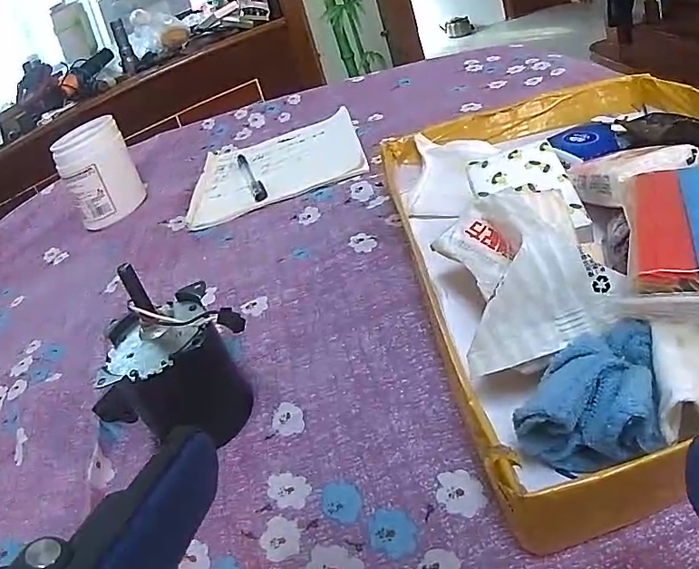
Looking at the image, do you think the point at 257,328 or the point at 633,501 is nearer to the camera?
the point at 633,501

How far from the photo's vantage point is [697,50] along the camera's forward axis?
2.26 m

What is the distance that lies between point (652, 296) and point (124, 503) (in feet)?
0.52

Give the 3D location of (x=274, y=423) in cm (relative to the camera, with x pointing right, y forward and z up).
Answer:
(-3.7, 25.8, -6.5)

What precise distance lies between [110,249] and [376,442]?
403 millimetres

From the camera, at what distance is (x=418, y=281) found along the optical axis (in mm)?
314

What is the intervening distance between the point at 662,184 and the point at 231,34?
1179mm

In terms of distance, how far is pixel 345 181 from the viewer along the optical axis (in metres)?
0.46

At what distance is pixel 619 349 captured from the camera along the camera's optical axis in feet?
0.54

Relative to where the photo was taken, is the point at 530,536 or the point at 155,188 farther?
the point at 155,188

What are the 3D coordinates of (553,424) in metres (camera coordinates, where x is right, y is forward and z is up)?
(0.062, 0.161, -0.044)

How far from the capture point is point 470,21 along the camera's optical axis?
439.7cm

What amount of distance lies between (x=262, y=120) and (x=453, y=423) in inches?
22.09

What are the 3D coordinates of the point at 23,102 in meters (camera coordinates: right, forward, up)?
(-0.837, 1.170, 0.433)

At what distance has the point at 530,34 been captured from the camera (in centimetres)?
380.3

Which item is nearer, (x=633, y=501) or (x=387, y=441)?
(x=633, y=501)

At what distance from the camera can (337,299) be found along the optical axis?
32.5 centimetres

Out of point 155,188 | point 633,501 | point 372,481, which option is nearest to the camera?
point 633,501

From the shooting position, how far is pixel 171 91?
1.17 meters

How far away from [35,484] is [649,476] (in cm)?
30.7

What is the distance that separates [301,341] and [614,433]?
187 millimetres

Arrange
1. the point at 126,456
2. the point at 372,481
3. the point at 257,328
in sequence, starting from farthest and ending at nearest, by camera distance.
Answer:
1. the point at 257,328
2. the point at 126,456
3. the point at 372,481

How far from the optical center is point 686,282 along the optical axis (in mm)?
153
